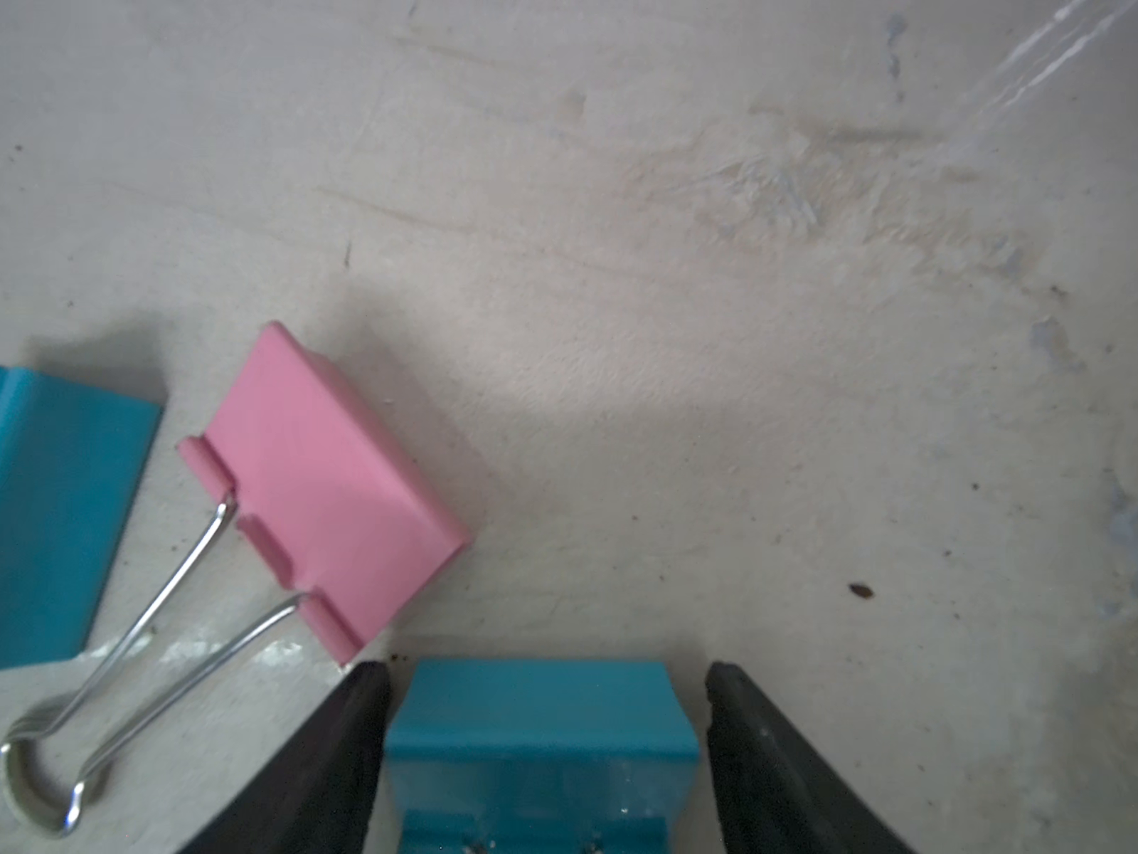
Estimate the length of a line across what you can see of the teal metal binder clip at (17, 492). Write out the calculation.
Physical size ~ 5.1 cm
Opposite edges: (17, 368), (17, 666)
Size in pixels = 666 - 368 = 298 px
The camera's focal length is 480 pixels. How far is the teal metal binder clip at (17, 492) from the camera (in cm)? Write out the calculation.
Depth = focal length * physical size / size in pixels = 480 * 5.1 / 298 = 8.2 cm
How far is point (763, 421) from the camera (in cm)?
11.2
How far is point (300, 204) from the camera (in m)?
0.115
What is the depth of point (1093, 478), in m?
0.113
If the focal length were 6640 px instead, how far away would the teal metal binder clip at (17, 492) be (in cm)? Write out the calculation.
Depth = focal length * physical size / size in pixels = 6640 * 5.1 / 298 = 113.6 cm
